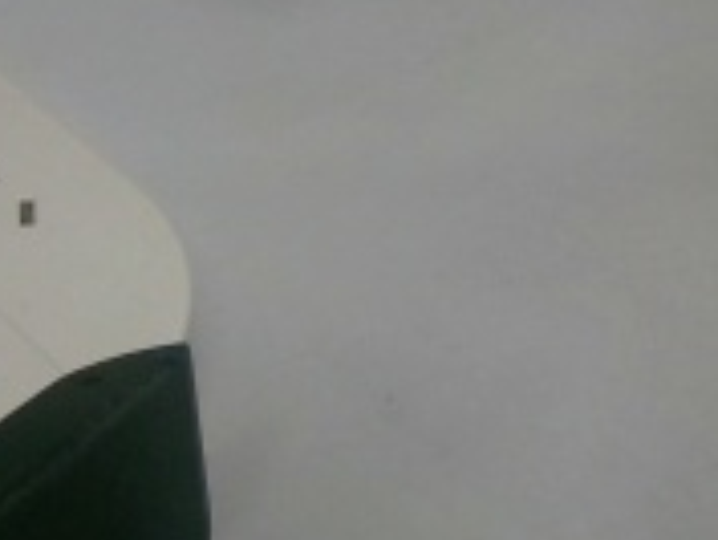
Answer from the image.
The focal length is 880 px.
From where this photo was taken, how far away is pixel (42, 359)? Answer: about 159 millimetres
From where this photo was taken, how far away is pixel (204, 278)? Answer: about 219 millimetres
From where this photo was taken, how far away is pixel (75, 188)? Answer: about 192 millimetres
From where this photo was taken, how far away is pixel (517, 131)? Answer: about 279 millimetres
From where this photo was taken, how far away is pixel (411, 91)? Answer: about 288 millimetres
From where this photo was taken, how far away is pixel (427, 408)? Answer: about 197 millimetres
